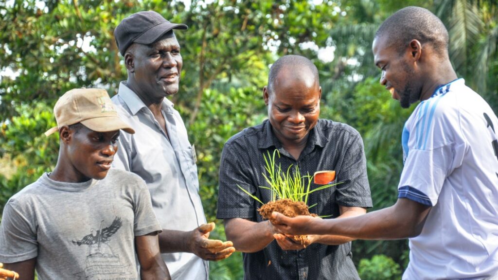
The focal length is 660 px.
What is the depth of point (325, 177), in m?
3.930
